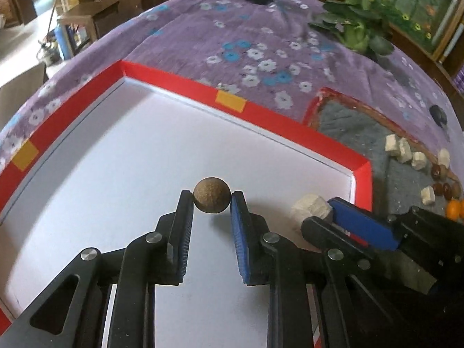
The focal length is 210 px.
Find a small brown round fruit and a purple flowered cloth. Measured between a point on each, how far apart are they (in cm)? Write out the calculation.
Small brown round fruit: pixel (212, 192), depth ~ 11.3 cm
Purple flowered cloth: pixel (264, 54), depth ~ 26.6 cm
Difference across the image ~ 16.7 cm
Depth difference = 26.6 - 11.3 = 15.3 cm
Distance = sqrt(difference across the image**2 + depth difference**2) = sqrt(16.7**2 + 15.3**2) = 22.6 cm
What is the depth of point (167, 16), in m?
0.299
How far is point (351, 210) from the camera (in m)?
0.110
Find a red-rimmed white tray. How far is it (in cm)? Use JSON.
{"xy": [110, 162], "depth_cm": 15.5}
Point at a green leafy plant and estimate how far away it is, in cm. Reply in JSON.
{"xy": [360, 28], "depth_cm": 28.0}
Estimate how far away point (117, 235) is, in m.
0.125
